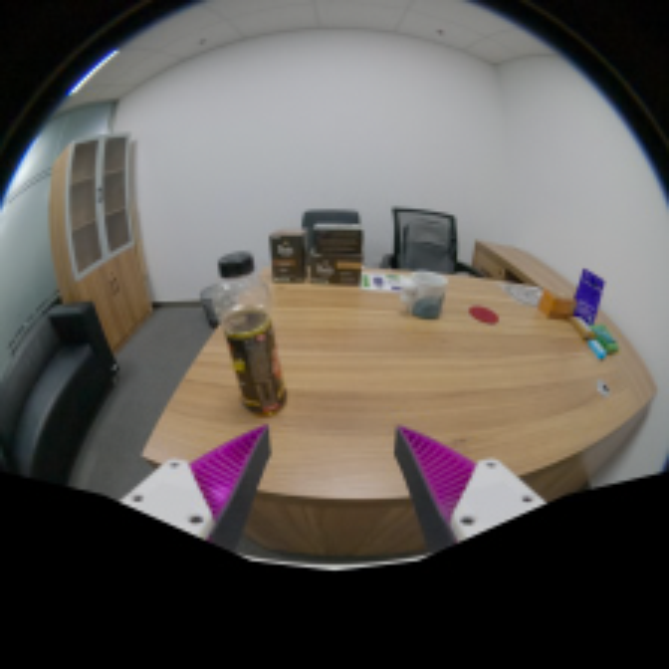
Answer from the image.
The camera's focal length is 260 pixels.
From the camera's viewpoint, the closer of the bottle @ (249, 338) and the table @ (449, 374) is the bottle.
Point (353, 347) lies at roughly 1.7 ft from the camera.
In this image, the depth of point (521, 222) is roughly 4.8 ft.
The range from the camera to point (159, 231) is 5.8 ft.
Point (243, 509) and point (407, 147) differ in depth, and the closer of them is point (243, 509).
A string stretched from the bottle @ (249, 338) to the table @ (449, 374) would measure 1.1 ft.
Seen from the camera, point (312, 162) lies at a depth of 5.1 ft.
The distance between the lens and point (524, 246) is 4.9 ft.
